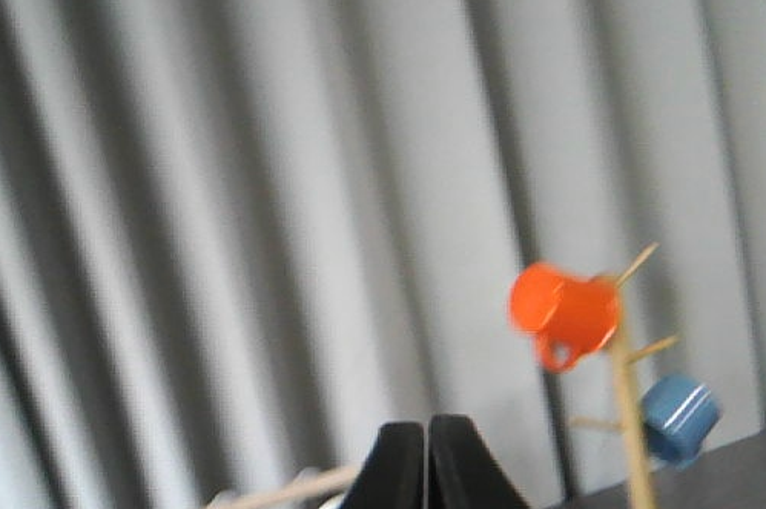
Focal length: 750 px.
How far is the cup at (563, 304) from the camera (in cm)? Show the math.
Physical span: about 8.6 cm
Endpoints: (535, 264), (597, 350)
Span in the image = sqrt((597 - 535)^2 + (350 - 264)^2) = 106 px
Distance = focal length * physical span / span in the image = 750 * 8.6 / 106 = 60.8 cm
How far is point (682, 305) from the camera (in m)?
0.878
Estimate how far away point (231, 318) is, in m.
0.661
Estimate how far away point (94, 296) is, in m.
0.638
